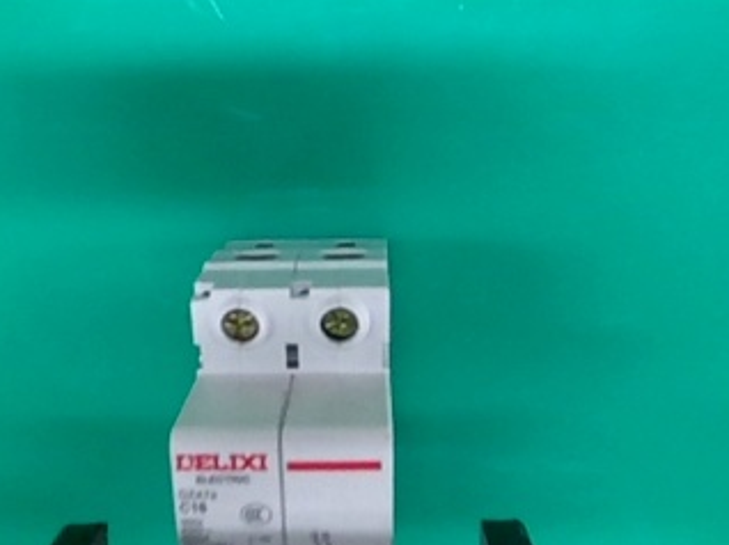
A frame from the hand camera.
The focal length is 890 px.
Q1. How far is the breaker at (287, 463) from where the picture was taken?
a) 14.6 centimeters
b) 26.0 centimeters
A1. a

Q2. How far is the spot at (624, 46) from where the picture was taken?
a) 32.9 centimeters
b) 18.5 centimeters
c) 10.4 centimeters
A2. b

Q3. How far is the spot at (76, 536) from where the picture was taken?
a) 26.0 centimeters
b) 14.9 centimeters
A3. b

